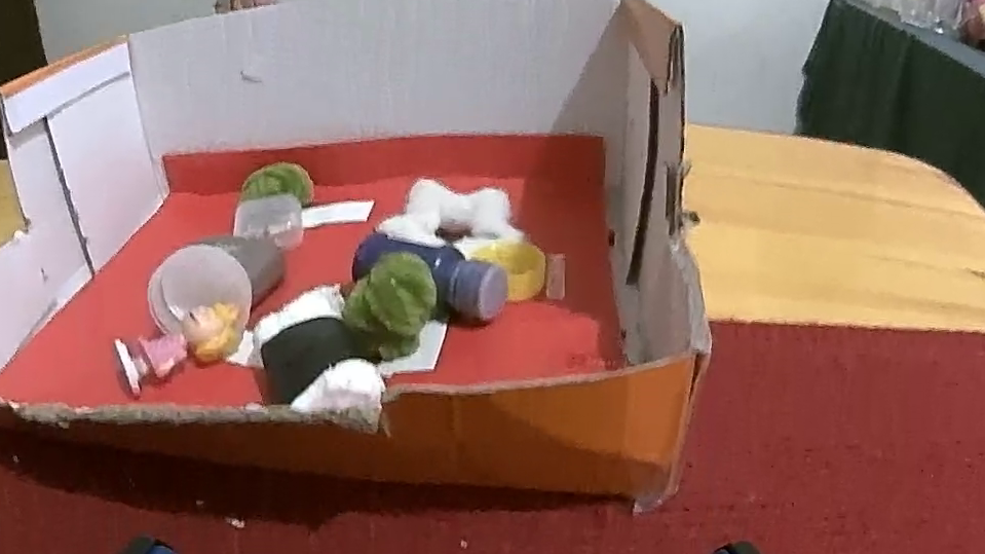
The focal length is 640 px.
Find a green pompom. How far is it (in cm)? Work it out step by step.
Position in the image: (393, 300)
Endpoints: (364, 277), (420, 330)
Apparent span = √((420 − 364)² + (330 − 277)²) = 77 px
Real span ≈ 2.6 cm
Depth = focal length × real span / apparent span = 640 × 2.6 / 77 = 21.6 cm
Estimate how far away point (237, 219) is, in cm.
29.5
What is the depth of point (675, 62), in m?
0.161
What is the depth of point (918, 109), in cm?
72.5
